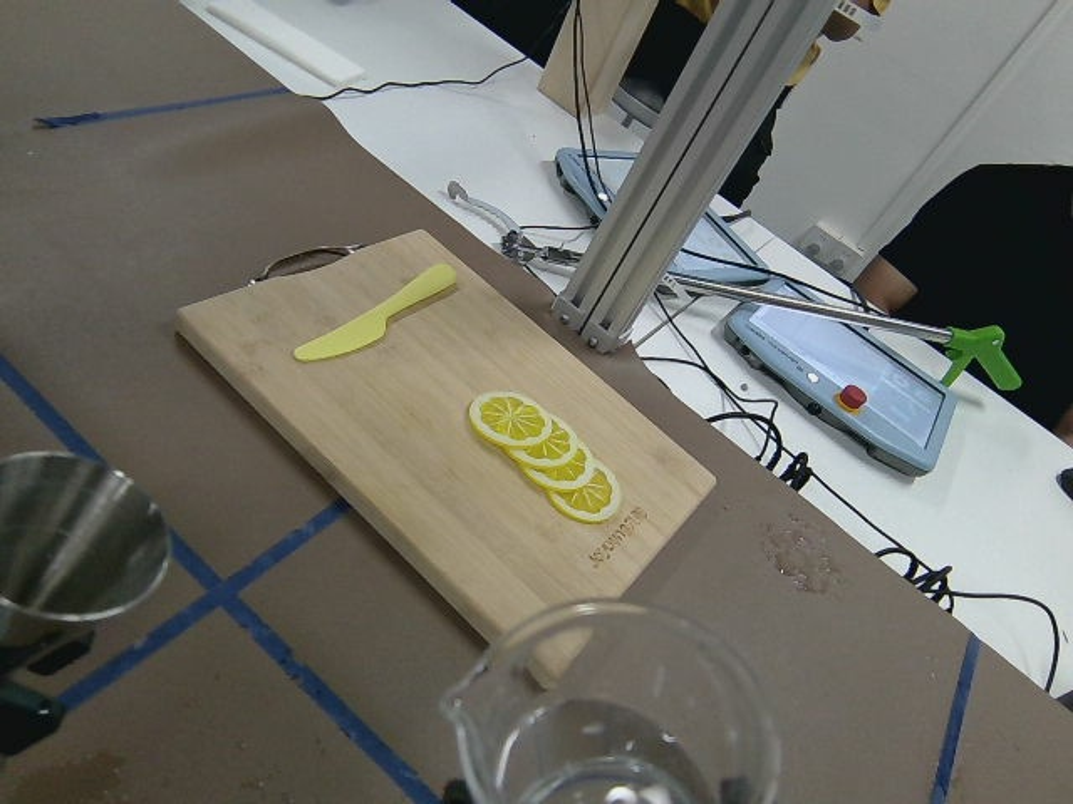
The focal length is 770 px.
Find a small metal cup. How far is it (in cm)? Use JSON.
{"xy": [84, 536], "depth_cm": 21.4}
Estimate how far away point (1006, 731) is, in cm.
56.0
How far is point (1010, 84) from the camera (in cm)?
201.1
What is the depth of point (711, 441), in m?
0.653
